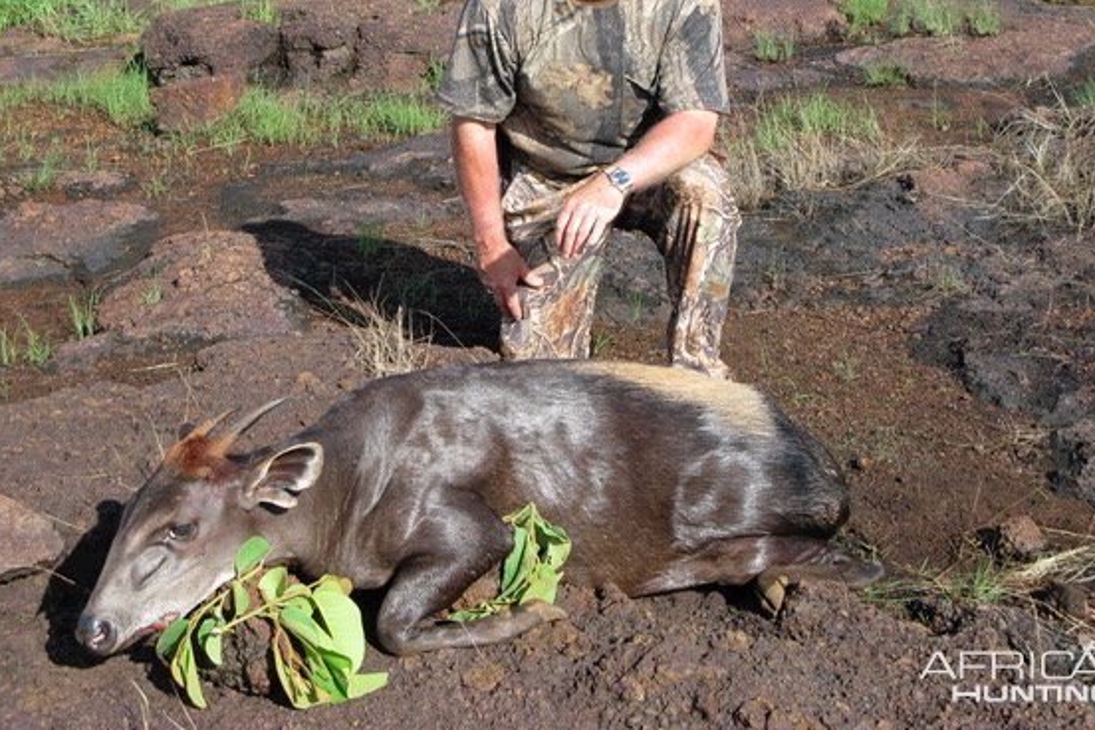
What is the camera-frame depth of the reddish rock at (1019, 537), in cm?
452.7
